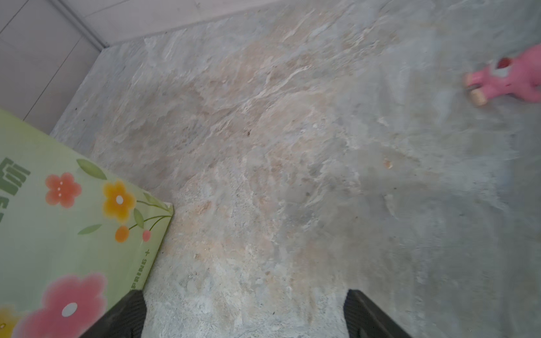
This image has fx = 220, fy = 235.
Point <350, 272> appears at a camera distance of 8.4 in.
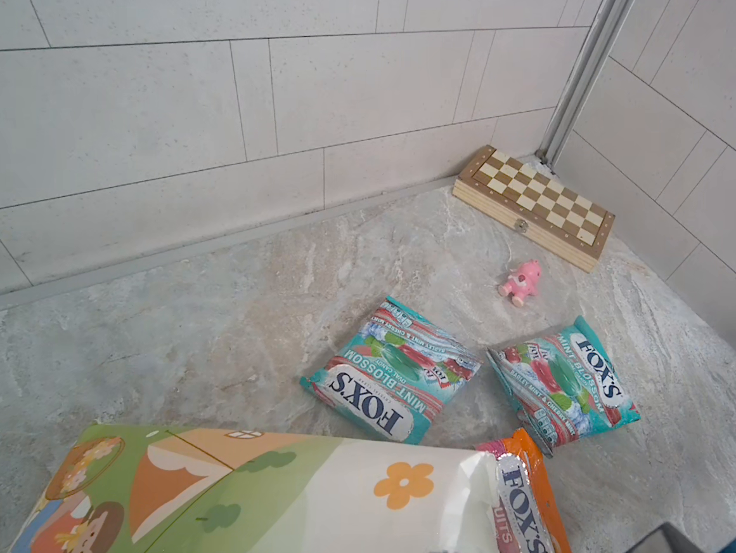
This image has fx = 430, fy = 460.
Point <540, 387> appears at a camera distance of 17.1 in.
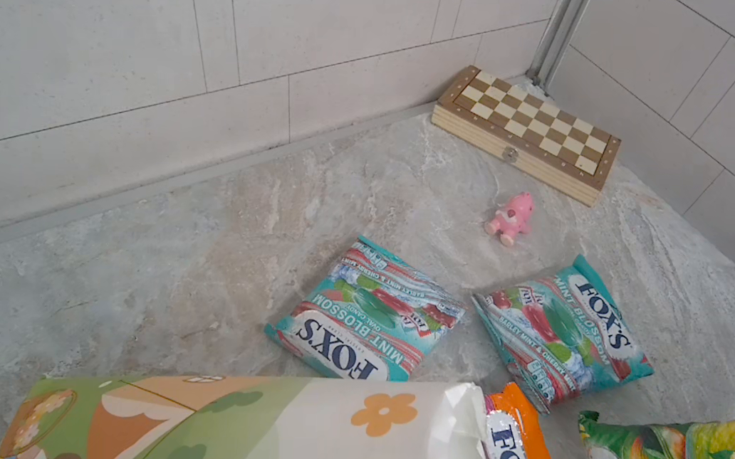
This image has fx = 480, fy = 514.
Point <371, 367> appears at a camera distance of 16.4 in.
